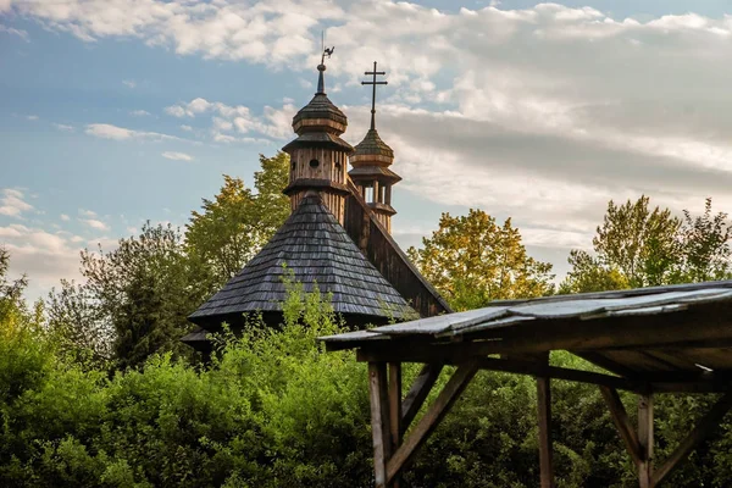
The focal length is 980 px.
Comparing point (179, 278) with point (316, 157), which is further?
point (179, 278)

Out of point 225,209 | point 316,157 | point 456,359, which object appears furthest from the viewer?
point 225,209

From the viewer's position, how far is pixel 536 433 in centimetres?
1059

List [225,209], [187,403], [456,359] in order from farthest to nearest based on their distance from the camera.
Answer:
[225,209]
[187,403]
[456,359]

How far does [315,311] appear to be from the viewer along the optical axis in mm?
14562

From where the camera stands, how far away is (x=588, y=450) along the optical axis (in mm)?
10383

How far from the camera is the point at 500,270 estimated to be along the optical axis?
40.2m

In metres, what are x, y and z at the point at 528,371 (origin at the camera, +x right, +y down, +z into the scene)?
(1.37, 1.07, 8.28)

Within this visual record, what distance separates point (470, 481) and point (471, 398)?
41.8 inches

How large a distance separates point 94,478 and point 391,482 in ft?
20.4

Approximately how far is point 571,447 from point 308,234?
14.4 m

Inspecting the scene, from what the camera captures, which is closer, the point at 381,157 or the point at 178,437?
the point at 178,437

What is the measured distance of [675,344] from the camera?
6320 millimetres

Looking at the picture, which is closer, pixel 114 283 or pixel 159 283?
pixel 159 283

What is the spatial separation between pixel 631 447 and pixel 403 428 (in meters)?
2.55

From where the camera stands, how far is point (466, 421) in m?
11.0

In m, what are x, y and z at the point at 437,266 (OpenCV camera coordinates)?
(2.95, 0.93, 40.72)

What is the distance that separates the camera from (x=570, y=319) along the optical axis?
242 inches

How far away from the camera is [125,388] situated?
13.5 metres

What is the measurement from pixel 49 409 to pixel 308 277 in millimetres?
9595

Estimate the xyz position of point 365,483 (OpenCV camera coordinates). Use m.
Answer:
(-0.01, 2.69, 11.04)

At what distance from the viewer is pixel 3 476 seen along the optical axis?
13664mm

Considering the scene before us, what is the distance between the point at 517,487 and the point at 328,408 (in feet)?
7.64
